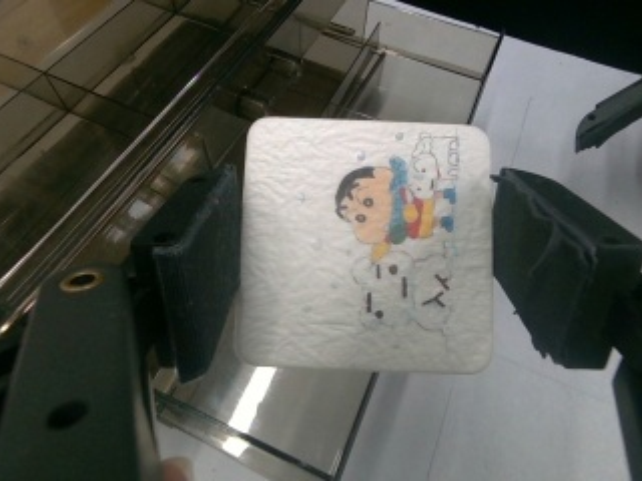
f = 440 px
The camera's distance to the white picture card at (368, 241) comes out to 0.09 meters.
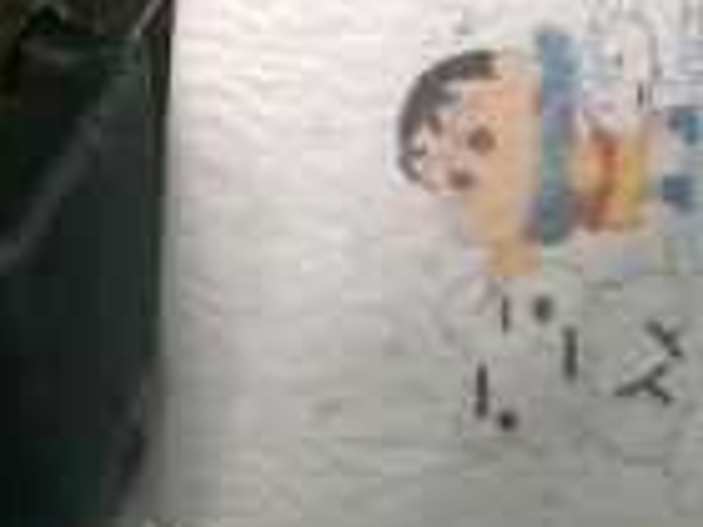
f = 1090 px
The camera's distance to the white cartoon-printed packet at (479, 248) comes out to 0.09 meters.
